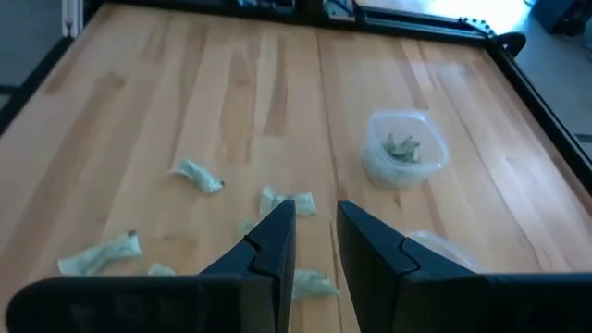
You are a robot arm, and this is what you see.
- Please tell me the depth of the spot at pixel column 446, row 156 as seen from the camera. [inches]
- Close to 12.8 inches.
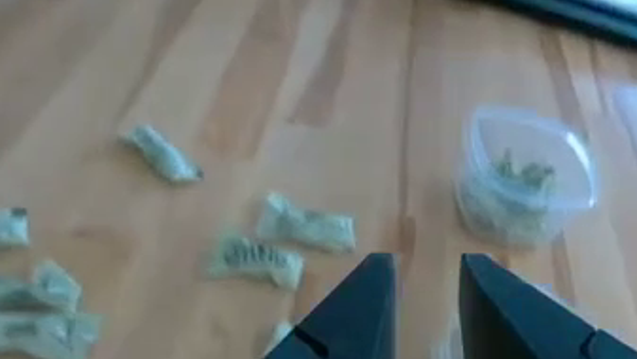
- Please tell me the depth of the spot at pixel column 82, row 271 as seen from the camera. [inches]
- Close to 12.7 inches.
